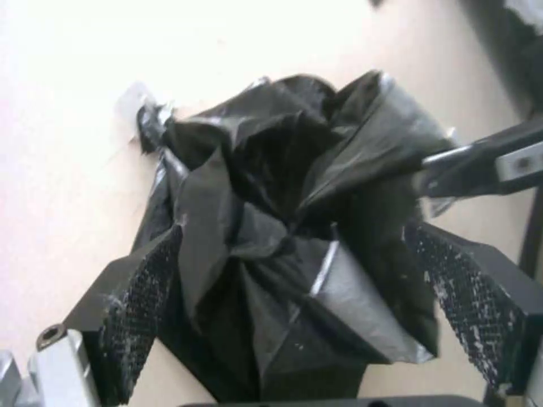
sensor-to-surface at (139, 133) distance	31.7 cm
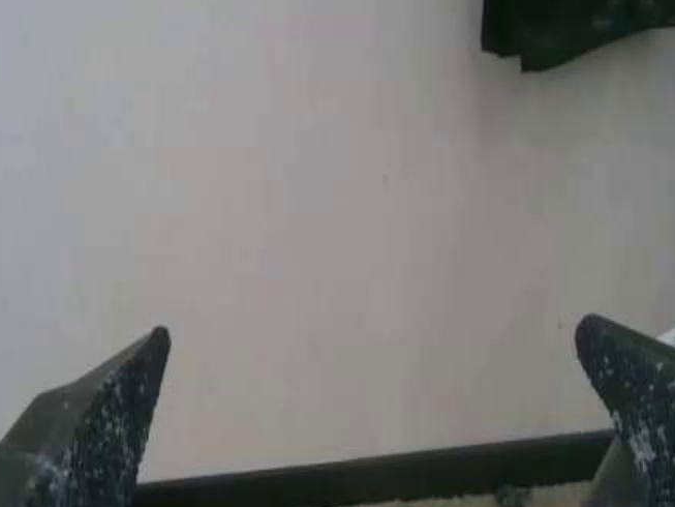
sensor-to-surface at (85, 300) distance	61.5 cm
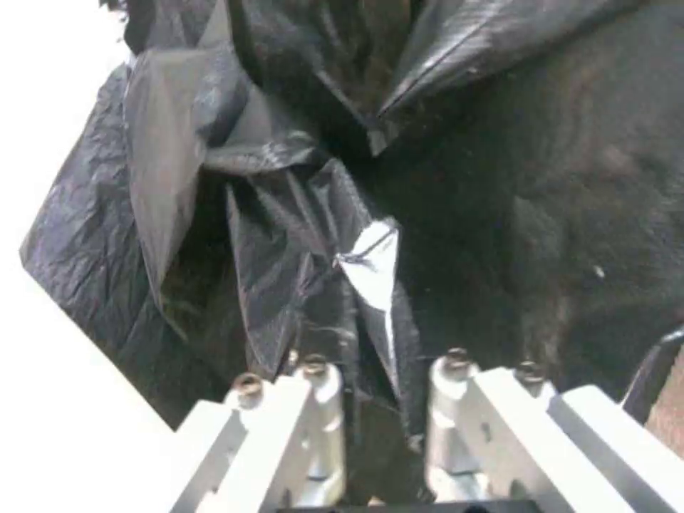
sensor-to-surface at (246, 81) distance	10.7 cm
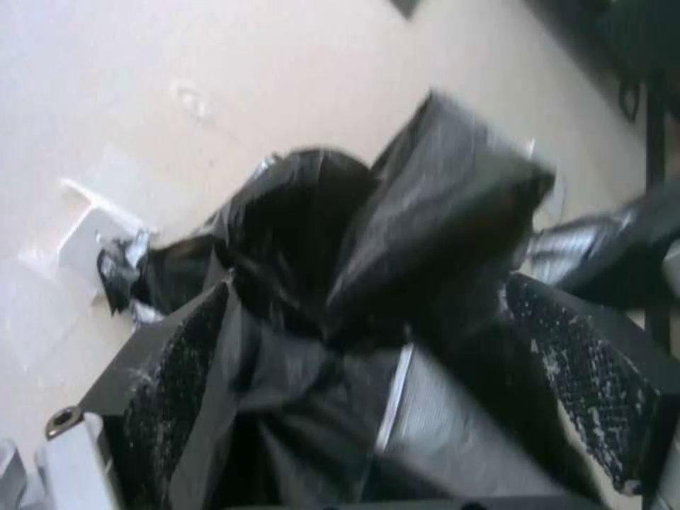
sensor-to-surface at (349, 123) distance	38.4 cm
